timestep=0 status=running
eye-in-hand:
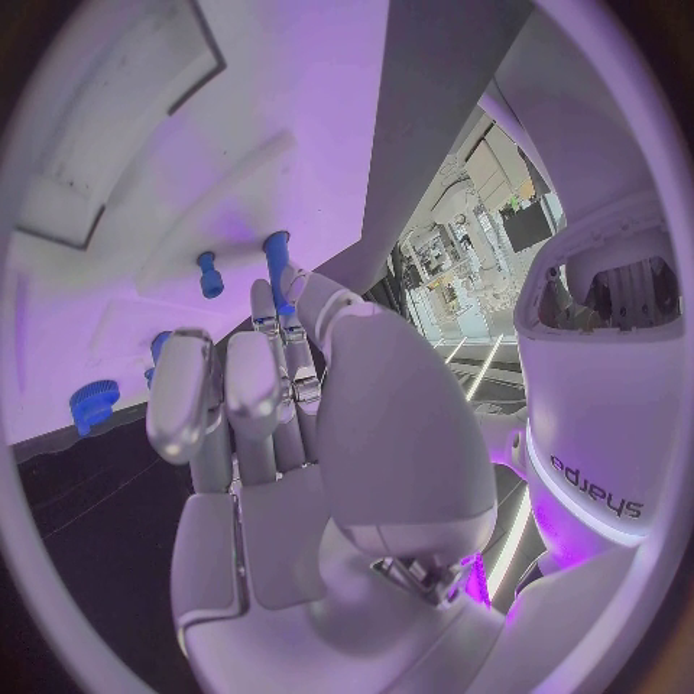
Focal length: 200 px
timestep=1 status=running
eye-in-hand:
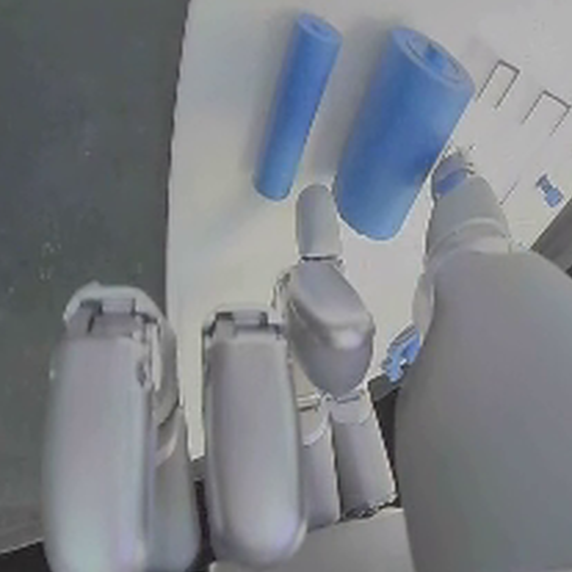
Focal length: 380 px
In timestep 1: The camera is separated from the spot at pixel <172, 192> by 128 mm.
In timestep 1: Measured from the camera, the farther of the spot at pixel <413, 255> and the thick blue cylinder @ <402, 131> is the spot at pixel <413, 255>.
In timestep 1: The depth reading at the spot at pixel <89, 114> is 102 mm.
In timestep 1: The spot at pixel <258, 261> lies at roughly 172 mm from the camera.
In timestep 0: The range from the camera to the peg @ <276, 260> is 121 mm.
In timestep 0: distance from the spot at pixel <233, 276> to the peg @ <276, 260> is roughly 42 mm
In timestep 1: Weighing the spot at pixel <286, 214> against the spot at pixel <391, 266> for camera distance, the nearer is the spot at pixel <286, 214>.
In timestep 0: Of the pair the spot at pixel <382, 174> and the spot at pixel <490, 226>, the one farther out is the spot at pixel <490, 226>.
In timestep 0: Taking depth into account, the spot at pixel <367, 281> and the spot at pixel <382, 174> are 370 mm apart.
